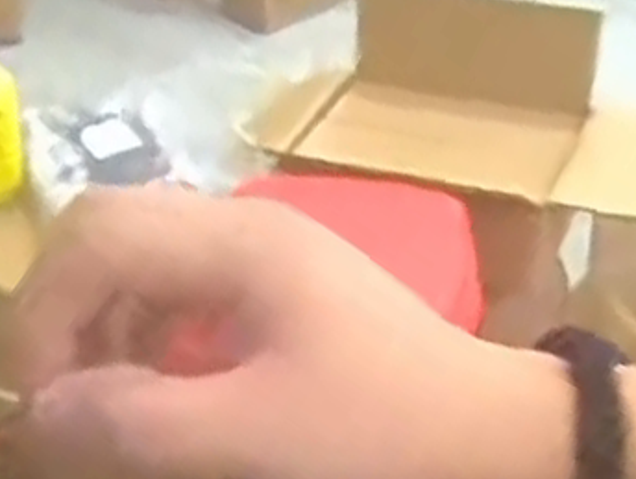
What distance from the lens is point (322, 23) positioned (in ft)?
7.377

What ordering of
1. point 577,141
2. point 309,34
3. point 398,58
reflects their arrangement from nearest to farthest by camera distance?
1. point 577,141
2. point 398,58
3. point 309,34

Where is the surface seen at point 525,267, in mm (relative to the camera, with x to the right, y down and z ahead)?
(264, 35, 1539)

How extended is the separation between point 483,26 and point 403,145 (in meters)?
0.192

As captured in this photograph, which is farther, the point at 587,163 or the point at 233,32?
the point at 233,32

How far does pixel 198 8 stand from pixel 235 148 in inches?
52.22

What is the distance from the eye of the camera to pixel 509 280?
155.0cm

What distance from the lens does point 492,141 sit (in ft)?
4.937

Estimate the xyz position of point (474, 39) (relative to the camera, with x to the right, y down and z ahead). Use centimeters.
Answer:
(20.5, -26.2, 158.1)

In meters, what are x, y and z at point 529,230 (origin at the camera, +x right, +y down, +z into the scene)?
(0.262, -0.011, 1.500)

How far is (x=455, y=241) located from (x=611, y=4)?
1.660 meters

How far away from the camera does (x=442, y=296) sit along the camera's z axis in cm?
125.9

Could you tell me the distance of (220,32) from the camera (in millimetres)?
2396

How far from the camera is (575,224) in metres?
1.492

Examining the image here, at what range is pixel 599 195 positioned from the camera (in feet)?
5.044

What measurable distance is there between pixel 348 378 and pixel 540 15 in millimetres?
1285

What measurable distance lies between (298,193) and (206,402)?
961mm

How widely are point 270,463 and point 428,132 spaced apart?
4.081ft

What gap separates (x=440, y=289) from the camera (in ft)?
4.120

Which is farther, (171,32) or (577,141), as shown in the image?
(171,32)

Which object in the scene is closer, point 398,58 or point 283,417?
point 283,417

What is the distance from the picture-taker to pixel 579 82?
1.547 meters

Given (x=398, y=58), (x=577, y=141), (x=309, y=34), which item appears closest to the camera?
(x=577, y=141)
